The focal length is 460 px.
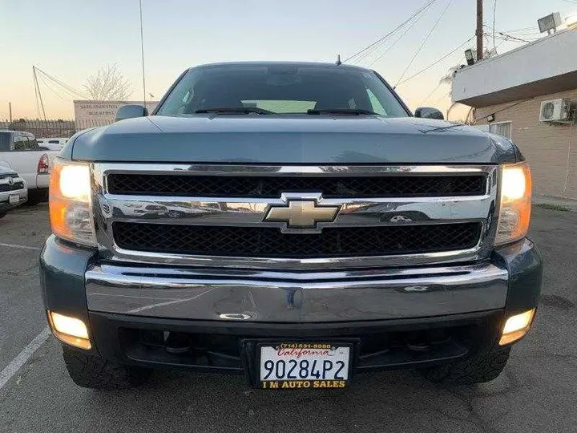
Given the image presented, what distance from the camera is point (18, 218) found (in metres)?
8.66

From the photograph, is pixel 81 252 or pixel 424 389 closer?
pixel 81 252

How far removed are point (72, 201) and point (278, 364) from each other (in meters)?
1.04

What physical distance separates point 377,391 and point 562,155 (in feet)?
39.9

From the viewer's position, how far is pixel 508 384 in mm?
2574

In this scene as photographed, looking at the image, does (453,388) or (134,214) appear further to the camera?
(453,388)

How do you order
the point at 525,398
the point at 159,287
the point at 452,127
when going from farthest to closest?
the point at 525,398
the point at 452,127
the point at 159,287

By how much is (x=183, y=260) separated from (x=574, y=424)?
2.02 metres

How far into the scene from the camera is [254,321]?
66.7 inches

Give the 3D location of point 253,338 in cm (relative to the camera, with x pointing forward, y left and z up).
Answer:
(175, 13, -47)

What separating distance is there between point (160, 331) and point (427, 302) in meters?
1.06

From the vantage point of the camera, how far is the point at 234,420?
221 centimetres

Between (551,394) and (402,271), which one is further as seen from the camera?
(551,394)

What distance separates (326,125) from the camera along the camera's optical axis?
74.4 inches

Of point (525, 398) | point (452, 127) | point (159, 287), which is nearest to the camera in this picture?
point (159, 287)

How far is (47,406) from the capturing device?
2316 millimetres

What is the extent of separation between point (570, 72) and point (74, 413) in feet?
39.0

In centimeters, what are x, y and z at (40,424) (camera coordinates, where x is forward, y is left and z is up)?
(217, 118, -99)

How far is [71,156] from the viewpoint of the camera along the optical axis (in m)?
1.83

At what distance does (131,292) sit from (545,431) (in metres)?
1.99

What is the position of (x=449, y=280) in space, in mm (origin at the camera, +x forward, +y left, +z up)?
(1752, -618, -245)

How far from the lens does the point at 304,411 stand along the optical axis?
2.28m

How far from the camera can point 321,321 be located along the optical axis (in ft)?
5.56
